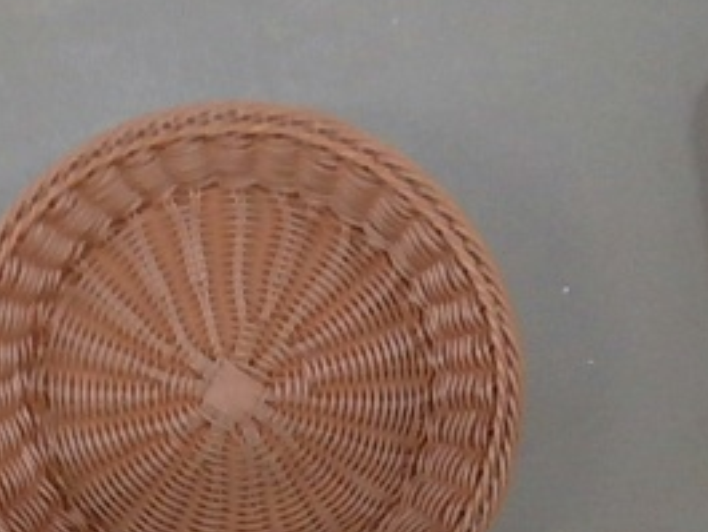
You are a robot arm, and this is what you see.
pixel (x=332, y=196) depth - 21.9 in
depth at pixel (x=679, y=322) - 24.1 in
pixel (x=132, y=188) depth (from camera) - 21.1 in
range to pixel (x=319, y=268) - 22.3 in
